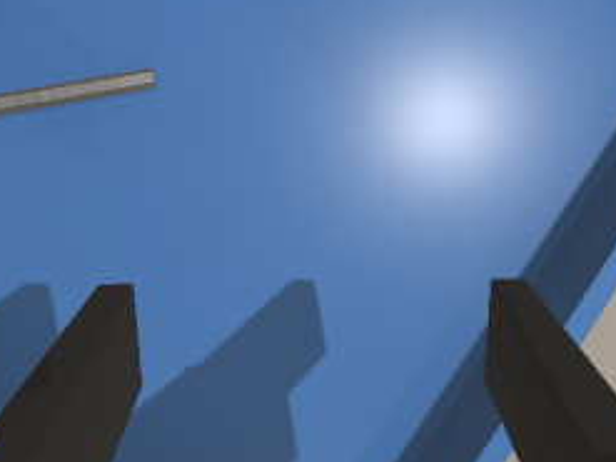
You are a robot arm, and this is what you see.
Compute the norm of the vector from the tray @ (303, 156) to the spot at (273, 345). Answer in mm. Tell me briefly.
Straight line: 50 mm.
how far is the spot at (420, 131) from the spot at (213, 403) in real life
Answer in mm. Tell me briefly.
Around 89 mm, point to point.
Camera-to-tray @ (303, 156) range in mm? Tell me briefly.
Roughly 179 mm.
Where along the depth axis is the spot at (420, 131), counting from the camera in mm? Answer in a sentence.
The spot at (420, 131) sits about 183 mm away.
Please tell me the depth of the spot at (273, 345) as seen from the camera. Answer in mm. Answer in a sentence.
It's 182 mm away.
